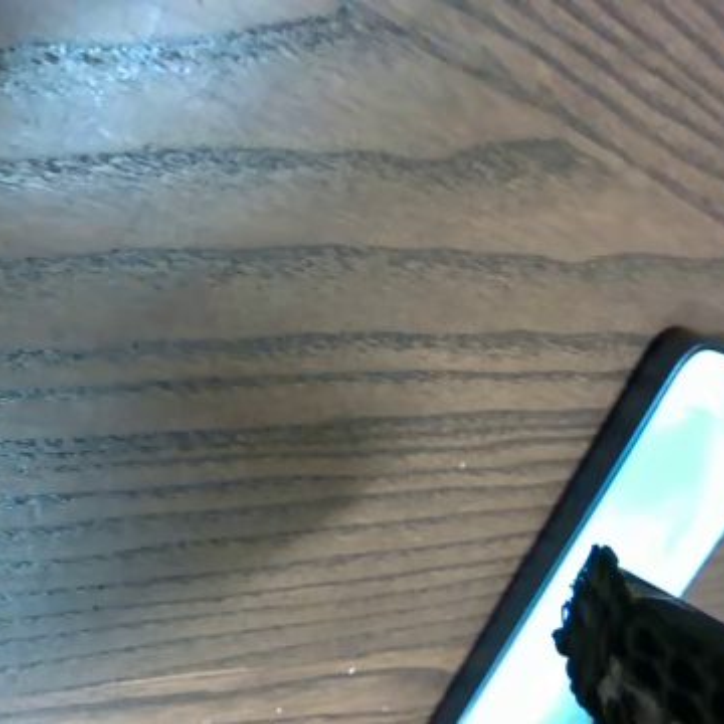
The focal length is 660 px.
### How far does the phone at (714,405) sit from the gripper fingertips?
13 cm

